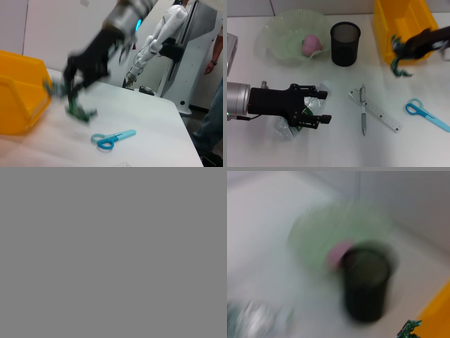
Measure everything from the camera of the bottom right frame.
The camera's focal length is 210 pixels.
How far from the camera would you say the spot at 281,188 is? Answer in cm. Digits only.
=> 64.3
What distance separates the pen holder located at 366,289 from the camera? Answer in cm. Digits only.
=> 31.1
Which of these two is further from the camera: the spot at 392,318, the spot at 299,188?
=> spot at 299,188
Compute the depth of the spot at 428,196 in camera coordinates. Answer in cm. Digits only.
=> 42.1
